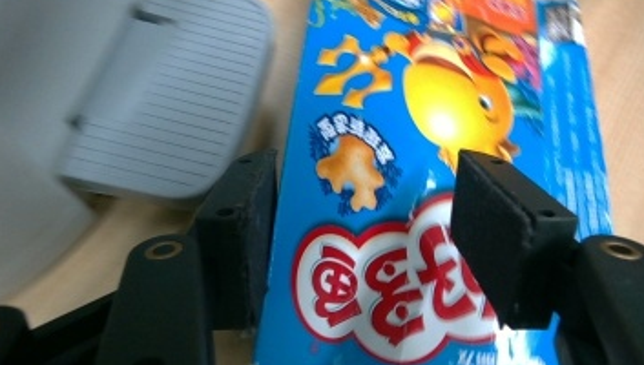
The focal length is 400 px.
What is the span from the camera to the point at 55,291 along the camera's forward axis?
11.6cm

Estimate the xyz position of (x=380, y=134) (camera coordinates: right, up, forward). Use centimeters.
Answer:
(1.7, 1.4, 11.6)

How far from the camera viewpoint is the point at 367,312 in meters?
0.10

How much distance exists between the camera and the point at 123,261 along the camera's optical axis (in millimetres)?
122

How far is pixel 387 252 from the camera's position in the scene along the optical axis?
105mm

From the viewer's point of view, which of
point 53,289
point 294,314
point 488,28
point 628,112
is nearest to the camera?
point 294,314

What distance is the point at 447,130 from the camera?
123 millimetres

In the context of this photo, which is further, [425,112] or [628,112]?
[628,112]

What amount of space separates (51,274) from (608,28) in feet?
0.83

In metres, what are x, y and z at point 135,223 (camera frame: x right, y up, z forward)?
(-0.058, -0.013, 0.126)

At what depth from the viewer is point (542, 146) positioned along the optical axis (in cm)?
13.0

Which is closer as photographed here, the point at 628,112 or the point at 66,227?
the point at 66,227

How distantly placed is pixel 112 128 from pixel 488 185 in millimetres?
91

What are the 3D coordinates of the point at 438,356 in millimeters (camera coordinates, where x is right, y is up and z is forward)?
(30, -45, 100)

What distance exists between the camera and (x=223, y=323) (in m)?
0.08

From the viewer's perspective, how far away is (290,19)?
0.531 ft

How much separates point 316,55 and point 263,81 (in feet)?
0.06

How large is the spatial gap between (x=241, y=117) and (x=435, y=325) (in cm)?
7.6

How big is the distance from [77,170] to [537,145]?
0.443 feet

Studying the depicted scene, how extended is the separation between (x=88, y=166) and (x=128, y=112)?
0.02 meters

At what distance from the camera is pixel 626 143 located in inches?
6.45

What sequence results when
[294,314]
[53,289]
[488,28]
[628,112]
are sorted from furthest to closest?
[628,112], [488,28], [53,289], [294,314]

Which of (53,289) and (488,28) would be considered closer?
(53,289)
